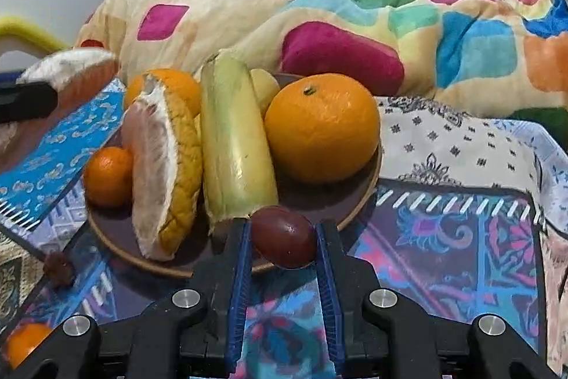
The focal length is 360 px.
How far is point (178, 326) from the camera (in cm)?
6.8
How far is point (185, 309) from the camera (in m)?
0.072
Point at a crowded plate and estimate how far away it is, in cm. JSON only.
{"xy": [348, 206], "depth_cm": 18.0}
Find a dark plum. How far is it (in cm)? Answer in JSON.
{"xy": [284, 237], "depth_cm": 11.0}
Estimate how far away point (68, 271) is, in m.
0.175
